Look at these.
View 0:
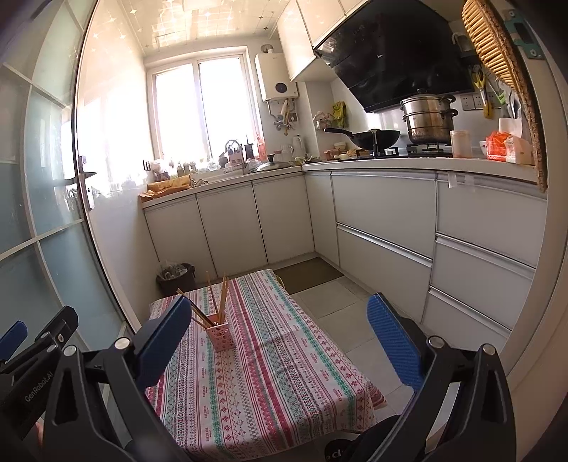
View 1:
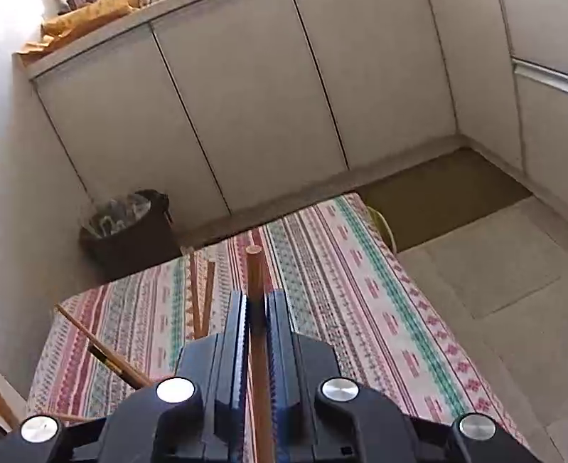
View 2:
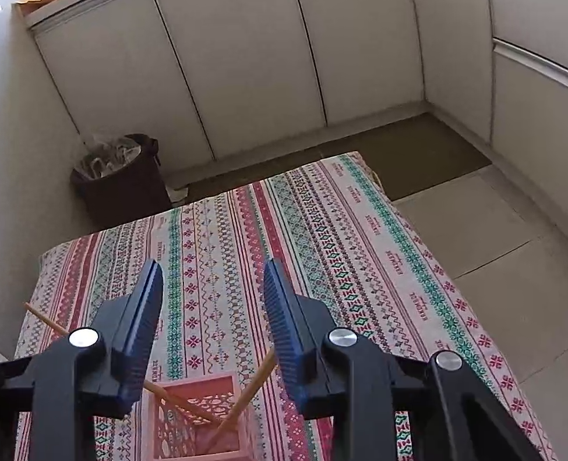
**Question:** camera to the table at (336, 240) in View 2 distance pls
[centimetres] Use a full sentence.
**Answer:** The estimated depth of the table at (336, 240) in View 2 from the camera is 49 cm.

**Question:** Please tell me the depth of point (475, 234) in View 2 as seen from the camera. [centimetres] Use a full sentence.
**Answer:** The range from the camera to point (475, 234) in View 2 is 82 cm.

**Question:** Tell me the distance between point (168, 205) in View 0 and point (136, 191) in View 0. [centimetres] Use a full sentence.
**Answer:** A string stretched from point (168, 205) in View 0 to point (136, 191) in View 0 would measure 25 cm.

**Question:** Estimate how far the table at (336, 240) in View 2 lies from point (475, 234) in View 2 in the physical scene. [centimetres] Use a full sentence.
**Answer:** The table at (336, 240) in View 2 lies at a distance from point (475, 234) in View 2 of about 54 cm.

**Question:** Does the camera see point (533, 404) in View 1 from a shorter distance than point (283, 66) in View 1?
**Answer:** Yes

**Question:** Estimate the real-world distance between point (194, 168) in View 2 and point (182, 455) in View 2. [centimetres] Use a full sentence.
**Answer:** A straight line from point (194, 168) in View 2 to point (182, 455) in View 2 would be 103 cm long.

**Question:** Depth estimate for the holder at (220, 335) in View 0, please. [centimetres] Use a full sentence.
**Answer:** Relative to the camera, the holder at (220, 335) in View 0 sits at a depth of 58 cm.

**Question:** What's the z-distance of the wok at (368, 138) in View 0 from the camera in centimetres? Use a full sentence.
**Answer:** The wok at (368, 138) in View 0 sits 105 cm from the camera.

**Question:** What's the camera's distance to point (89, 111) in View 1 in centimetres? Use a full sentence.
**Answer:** The distance between the camera and point (89, 111) in View 1 comes out to 116 cm.

